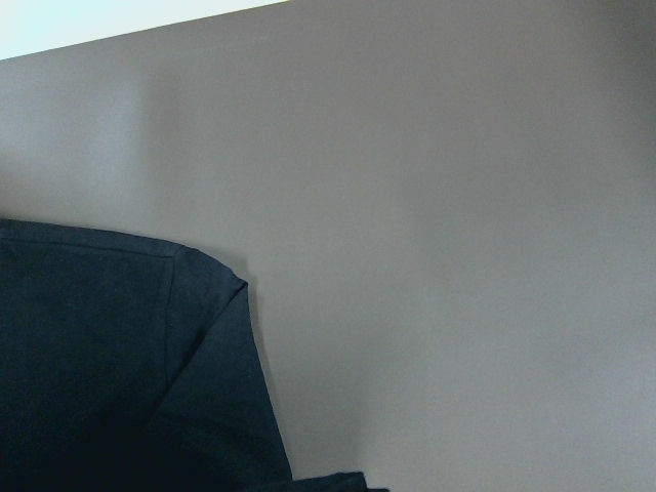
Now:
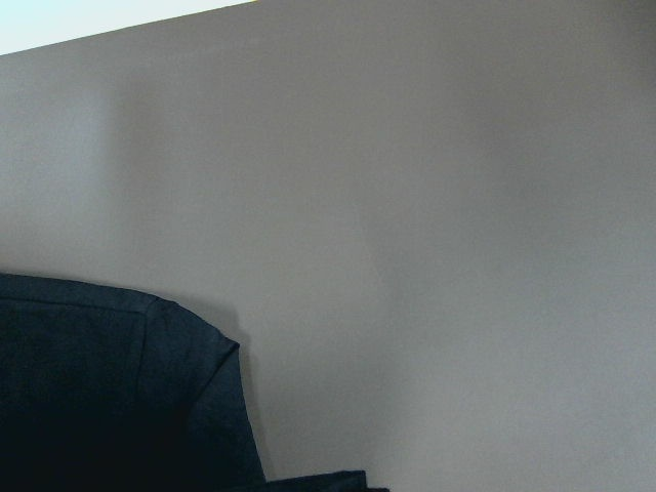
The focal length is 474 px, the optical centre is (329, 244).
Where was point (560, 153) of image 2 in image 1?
[527, 130]
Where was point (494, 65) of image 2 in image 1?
[472, 55]
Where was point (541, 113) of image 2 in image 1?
[512, 96]
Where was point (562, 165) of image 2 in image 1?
[528, 141]
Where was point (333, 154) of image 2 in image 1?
[330, 130]
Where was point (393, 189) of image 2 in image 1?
[380, 160]
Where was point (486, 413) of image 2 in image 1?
[453, 344]
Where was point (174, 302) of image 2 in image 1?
[197, 249]
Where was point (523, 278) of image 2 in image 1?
[490, 235]
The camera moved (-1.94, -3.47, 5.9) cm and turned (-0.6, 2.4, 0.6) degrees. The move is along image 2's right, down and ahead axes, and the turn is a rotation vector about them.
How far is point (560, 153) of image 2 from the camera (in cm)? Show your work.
Same point in image 1: (527, 130)
Lens distortion: small
Without the rotation = (527, 130) rotated by (0.6, -2.4, -0.6) degrees = (503, 125)
Parallax in x = 503 - 560 = -57 px
Pixels from centre = 503 - 329 = 174 px
Depth = (focal length * move right - pixels from centre * move ahead) / parallax = (474 * (-1.94) - 174 * 5.9) / (-57) = (-919.56 - 1026.6) / (-57) = -1946.16 / (-57) = 34.1 cm
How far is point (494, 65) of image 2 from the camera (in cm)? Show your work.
Same point in image 1: (472, 55)
Lens distortion: small
Without the rotation = (472, 55) rotated by (0.6, -2.4, -0.6) degrees = (449, 50)
Parallax in x = 449 - 494 = -45 px
Pixels from centre = 449 - 329 = 120 px
Depth = (focal length * move right - pixels from centre * move ahead) / parallax = (474 * (-1.94) - 120 * 5.9) / (-45) = (-919.56 - 708) / (-45) = -1627.56 / (-45) = 36.2 cm
